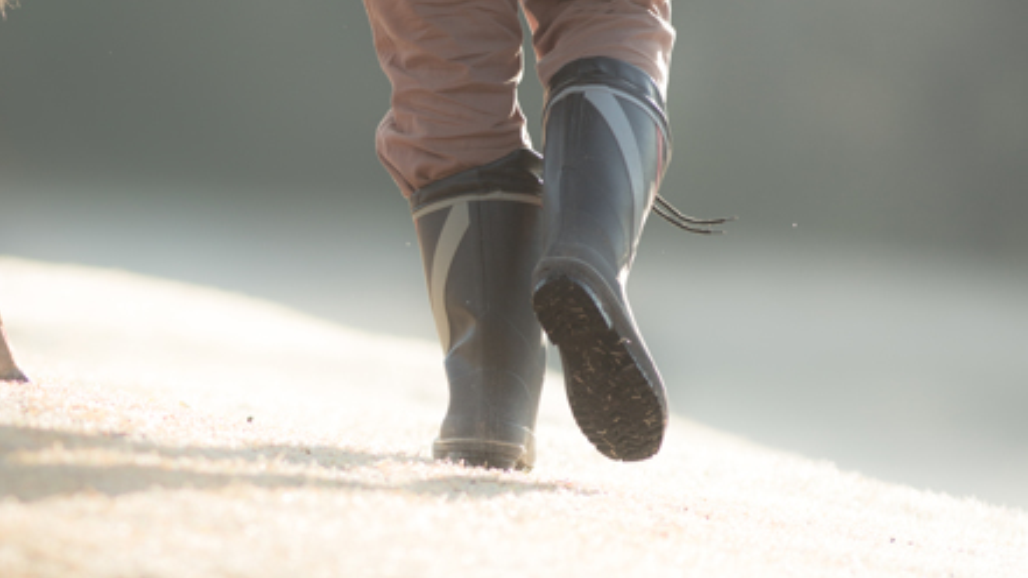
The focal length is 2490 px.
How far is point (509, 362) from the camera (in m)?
2.538
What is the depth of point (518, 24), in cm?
260.0
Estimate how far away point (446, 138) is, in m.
2.580
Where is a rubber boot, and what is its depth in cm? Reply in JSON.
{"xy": [600, 245], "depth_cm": 235.1}
